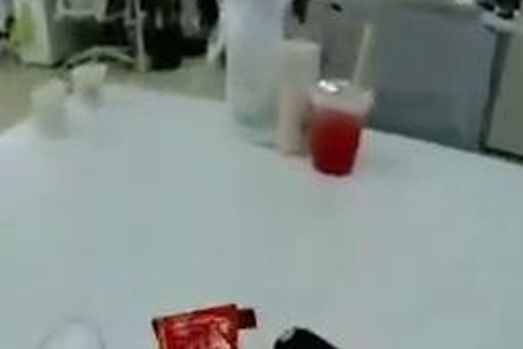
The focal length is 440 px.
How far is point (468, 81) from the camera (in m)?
1.01
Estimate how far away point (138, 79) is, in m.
3.21
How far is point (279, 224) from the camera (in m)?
0.54
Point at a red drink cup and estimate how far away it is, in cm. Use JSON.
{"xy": [341, 107], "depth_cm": 58.0}
